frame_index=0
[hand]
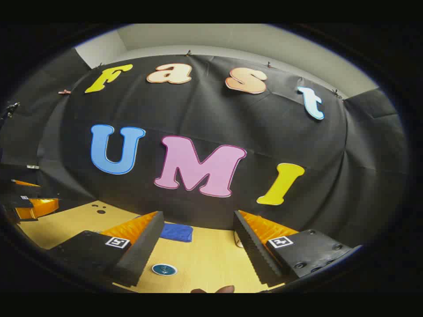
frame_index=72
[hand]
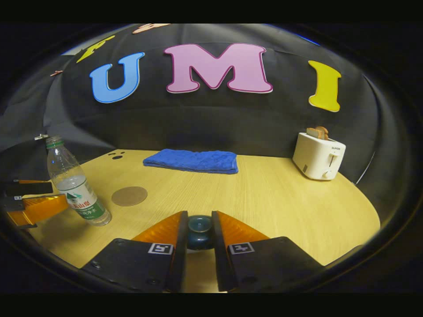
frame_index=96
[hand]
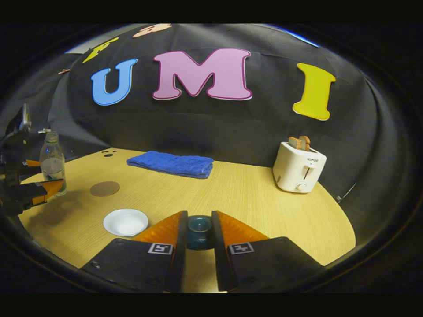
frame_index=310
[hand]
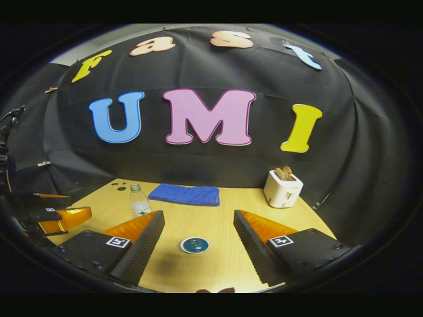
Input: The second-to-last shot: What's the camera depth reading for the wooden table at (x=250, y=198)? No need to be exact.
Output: Approx. 14 inches.
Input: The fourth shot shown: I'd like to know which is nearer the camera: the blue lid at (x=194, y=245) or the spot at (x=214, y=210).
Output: The blue lid at (x=194, y=245).
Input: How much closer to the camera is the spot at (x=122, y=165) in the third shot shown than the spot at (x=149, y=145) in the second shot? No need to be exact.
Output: 5 inches.
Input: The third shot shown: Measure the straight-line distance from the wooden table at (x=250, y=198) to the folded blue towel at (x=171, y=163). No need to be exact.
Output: Approx. 13 inches.
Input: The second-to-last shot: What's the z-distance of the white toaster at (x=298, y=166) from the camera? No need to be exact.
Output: Approx. 13 inches.
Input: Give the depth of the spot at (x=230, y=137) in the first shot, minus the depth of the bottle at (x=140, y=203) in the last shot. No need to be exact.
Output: 9 inches.
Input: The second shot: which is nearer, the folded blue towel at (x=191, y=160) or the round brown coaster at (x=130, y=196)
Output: The round brown coaster.
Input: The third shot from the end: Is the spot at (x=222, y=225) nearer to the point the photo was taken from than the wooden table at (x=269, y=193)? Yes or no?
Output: Yes.
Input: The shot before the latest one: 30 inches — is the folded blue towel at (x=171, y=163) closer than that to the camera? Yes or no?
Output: Yes.
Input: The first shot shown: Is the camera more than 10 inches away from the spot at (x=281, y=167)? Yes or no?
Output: Yes.
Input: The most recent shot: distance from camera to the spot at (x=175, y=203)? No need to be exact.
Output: Approx. 23 inches.
